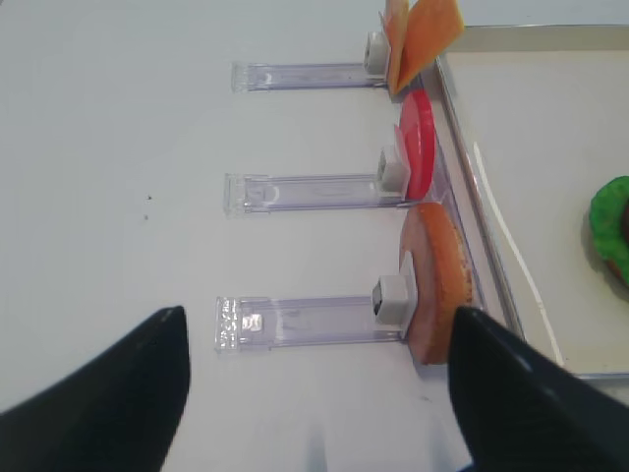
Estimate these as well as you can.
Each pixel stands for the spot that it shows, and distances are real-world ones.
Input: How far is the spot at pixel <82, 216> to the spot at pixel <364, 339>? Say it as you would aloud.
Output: twenty-four centimetres
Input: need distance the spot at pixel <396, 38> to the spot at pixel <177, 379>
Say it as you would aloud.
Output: thirty-eight centimetres
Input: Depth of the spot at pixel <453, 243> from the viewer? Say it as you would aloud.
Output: twenty-six centimetres
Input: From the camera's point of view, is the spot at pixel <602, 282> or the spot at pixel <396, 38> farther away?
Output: the spot at pixel <396, 38>
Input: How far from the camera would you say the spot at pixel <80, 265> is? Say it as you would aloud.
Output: thirty-six centimetres
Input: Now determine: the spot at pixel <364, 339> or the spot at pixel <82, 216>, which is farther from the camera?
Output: the spot at pixel <82, 216>
